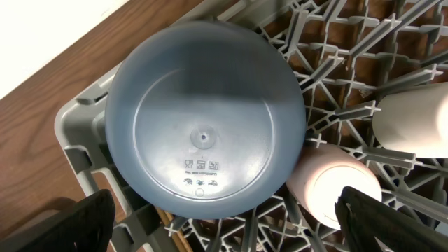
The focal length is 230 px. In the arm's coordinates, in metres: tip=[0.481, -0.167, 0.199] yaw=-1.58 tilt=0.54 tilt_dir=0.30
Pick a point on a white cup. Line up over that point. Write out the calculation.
White cup: at (329, 170)
Where the gripper would land: (243, 175)
Error right in the image ≈ 0.068 m
Error up in the image ≈ 0.007 m
Image right, in the arm's axes = (cos(yaw), sin(yaw)) = (cos(-1.58), sin(-1.58)) = (-0.009, -1.000)
Image up, in the arm's axes = (-sin(yaw), cos(yaw)) = (1.000, -0.009)
Move = error right * image right + error up * image up = 0.068 * (-0.009, -1.000) + 0.007 * (1.000, -0.009) = (0.006, -0.068) m
Target = tip + move = (0.481, -0.167) + (0.006, -0.068) = (0.487, -0.235) m
Length of the move = sqrt(0.006^2 + (-0.068)^2) = 0.068 m
Lined up already (within 0.02 m)? 0.068 >= 0.02, so no
